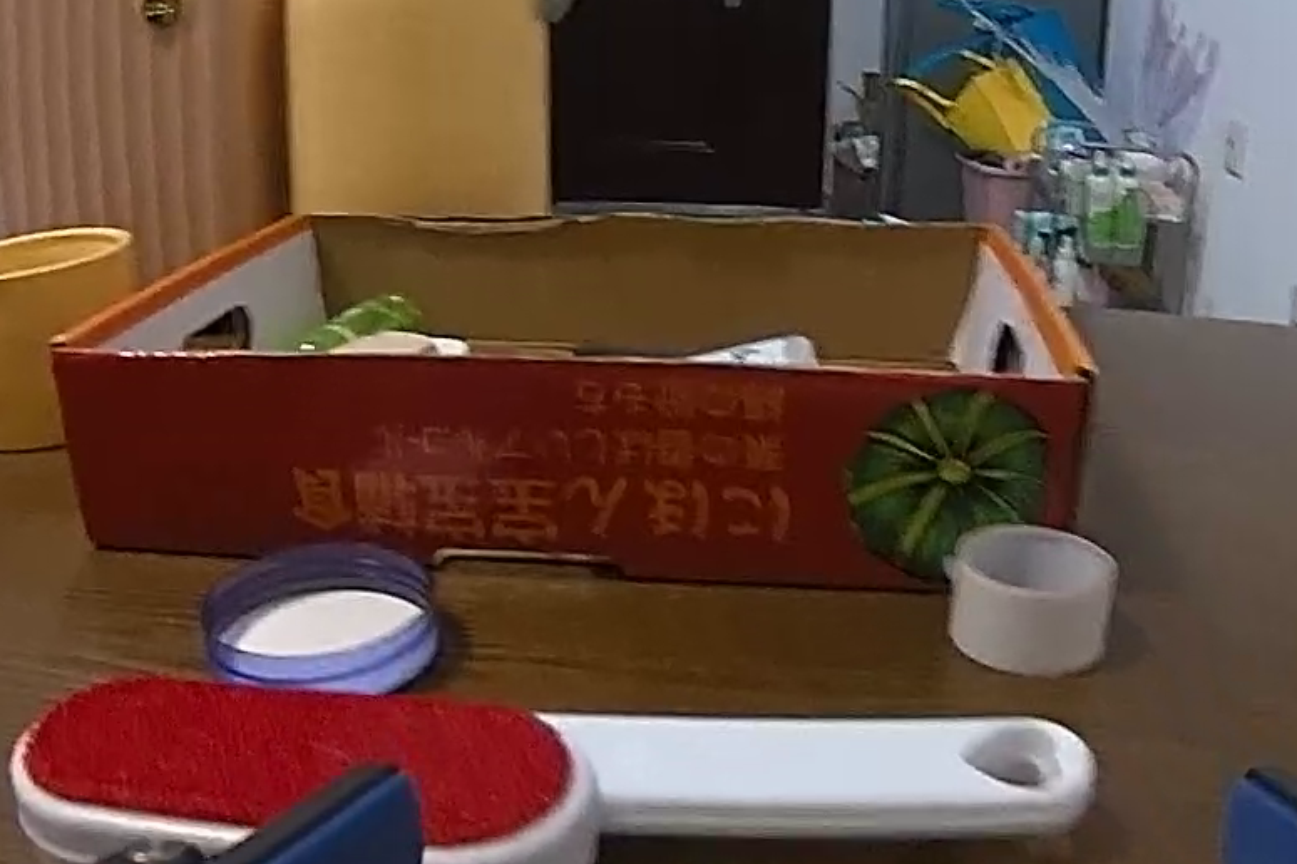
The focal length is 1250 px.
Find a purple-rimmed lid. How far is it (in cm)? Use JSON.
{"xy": [320, 610], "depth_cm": 33.9}
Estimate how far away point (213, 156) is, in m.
0.565
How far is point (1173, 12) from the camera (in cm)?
225.6
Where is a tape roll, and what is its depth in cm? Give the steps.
Position in the image: (1031, 596)
Edge pixels: (949, 601), (1113, 601)
Size in the image = 1113 - 949 = 164 px
True size ~ 4.5 cm
Depth = focal length * true size / size in the image = 1250 * 4.5 / 164 = 34.3 cm
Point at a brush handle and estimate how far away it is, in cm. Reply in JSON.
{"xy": [824, 774], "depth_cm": 25.3}
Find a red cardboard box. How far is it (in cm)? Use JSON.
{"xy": [574, 464], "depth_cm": 35.6}
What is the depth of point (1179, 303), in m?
2.152
